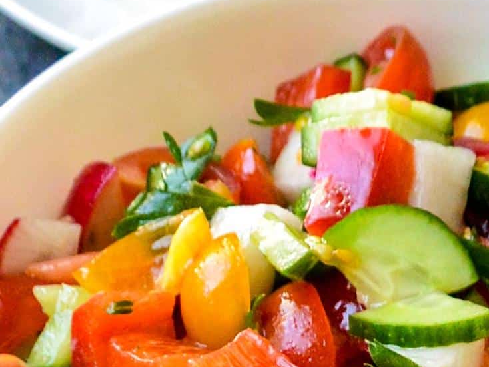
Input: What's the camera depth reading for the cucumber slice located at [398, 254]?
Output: 388mm
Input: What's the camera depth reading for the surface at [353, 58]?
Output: 464mm
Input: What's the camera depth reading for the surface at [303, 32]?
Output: 466mm
